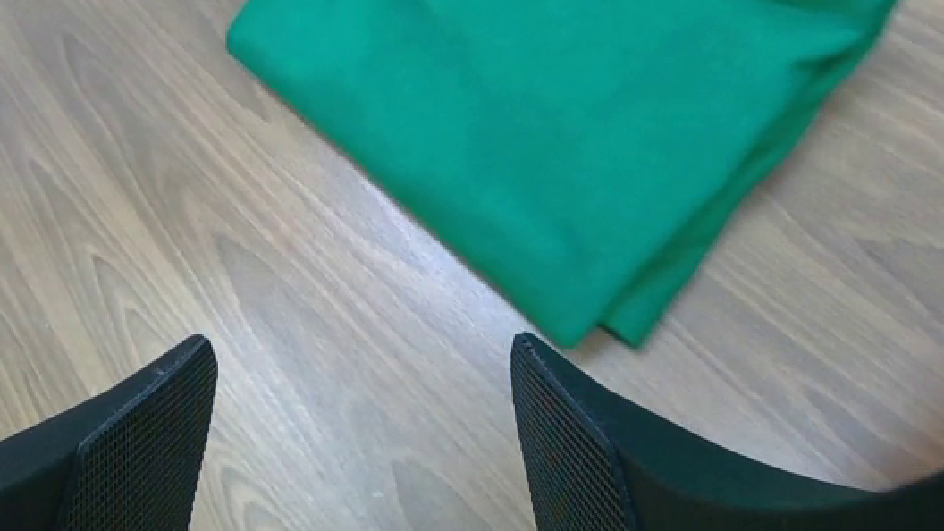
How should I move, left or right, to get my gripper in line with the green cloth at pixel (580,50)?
right
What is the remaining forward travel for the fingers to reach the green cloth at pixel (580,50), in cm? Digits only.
20.4
